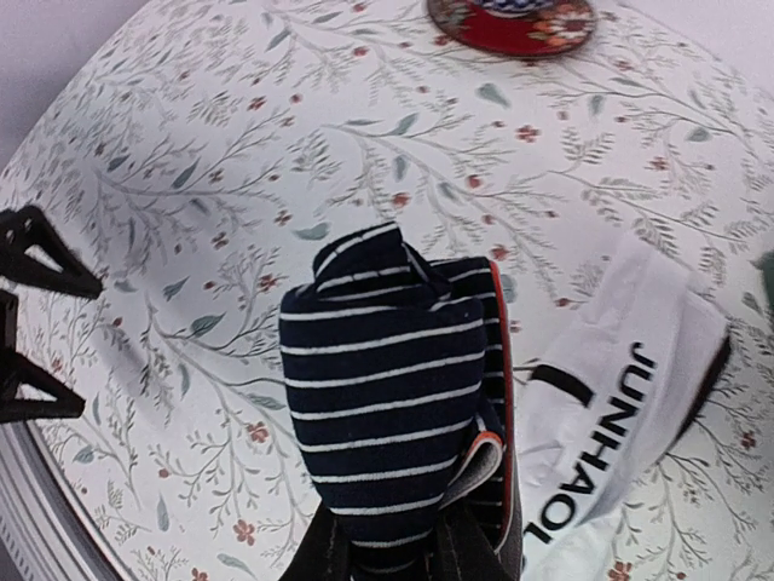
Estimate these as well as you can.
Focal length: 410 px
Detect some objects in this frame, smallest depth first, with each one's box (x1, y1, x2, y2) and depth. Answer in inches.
- white cloth: [515, 235, 727, 581]; 7.7 in
- red plate: [428, 0, 596, 58]; 11.7 in

